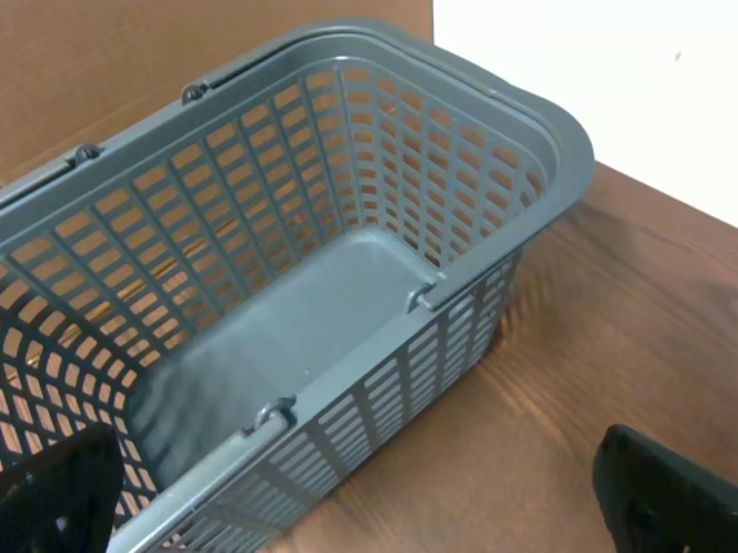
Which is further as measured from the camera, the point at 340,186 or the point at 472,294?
the point at 340,186

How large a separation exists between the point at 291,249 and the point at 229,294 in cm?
8.6

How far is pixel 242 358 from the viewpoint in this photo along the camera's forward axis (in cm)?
55.6

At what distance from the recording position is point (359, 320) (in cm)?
56.7

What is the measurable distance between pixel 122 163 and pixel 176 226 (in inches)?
3.12

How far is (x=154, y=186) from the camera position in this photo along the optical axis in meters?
0.411

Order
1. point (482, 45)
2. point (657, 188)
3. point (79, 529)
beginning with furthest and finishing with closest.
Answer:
point (482, 45) → point (657, 188) → point (79, 529)

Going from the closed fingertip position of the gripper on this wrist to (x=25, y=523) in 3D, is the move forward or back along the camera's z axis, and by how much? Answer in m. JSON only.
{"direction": "back", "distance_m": 0.024}

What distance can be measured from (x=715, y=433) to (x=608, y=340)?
12.3 centimetres

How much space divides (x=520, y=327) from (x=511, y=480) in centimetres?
16.3

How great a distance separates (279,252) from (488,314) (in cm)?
26.5

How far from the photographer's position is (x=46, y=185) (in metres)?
0.358

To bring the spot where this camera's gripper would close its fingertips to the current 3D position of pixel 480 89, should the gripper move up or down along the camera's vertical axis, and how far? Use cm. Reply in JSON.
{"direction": "up", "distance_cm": 17.0}

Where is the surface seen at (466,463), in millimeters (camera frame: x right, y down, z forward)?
(93, 179, 480)

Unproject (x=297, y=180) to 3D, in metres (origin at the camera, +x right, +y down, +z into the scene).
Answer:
(-0.075, -0.100, 0.520)

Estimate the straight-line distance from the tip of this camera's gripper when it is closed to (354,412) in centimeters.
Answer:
23.9

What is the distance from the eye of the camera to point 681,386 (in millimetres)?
497

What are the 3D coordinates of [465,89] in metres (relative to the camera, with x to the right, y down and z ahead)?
(0.071, -0.139, 0.375)

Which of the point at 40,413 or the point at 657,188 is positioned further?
the point at 657,188

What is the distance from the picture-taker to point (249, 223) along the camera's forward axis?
50.9cm

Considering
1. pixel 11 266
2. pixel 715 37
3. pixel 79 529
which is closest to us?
pixel 79 529

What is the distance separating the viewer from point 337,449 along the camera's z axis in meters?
0.364

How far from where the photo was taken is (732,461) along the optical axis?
1.486 ft

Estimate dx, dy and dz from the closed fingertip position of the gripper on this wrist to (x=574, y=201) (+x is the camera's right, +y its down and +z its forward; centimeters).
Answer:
(12.2, -7.7, 19.7)

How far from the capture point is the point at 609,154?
0.667 metres

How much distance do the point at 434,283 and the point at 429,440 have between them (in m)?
0.280

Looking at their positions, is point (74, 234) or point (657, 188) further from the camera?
point (657, 188)
